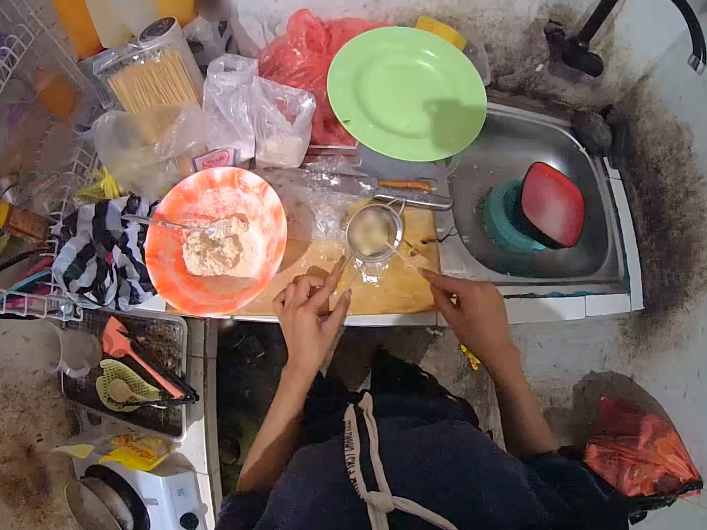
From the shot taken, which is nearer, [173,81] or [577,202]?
[173,81]

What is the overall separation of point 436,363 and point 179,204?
1184 mm

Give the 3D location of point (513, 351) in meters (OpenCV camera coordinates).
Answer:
(0.184, 0.100, 0.320)

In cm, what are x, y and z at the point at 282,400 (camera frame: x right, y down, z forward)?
(-8.8, 17.0, 36.1)

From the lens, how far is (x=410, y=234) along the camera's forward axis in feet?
1.453

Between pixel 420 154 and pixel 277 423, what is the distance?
364 millimetres

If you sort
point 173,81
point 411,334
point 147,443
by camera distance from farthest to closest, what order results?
point 411,334
point 147,443
point 173,81

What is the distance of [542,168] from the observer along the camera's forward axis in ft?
1.700

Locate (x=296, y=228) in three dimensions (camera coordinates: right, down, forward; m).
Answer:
(-0.077, -0.049, 0.426)

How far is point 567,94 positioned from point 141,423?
128.2 centimetres

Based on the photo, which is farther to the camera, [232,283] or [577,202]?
[577,202]

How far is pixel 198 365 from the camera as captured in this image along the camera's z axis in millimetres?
633

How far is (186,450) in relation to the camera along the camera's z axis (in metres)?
0.575

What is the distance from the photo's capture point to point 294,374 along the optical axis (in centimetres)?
36.8

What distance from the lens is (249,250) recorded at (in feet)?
1.376

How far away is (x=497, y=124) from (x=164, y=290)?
2.420ft

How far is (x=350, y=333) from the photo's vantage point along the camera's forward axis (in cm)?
133.0

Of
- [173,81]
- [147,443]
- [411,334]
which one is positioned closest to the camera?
[173,81]

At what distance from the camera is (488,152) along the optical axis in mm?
655

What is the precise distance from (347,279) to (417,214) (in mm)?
138

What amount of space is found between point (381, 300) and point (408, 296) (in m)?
0.038

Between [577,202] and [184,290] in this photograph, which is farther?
[577,202]

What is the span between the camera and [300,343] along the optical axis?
371 millimetres
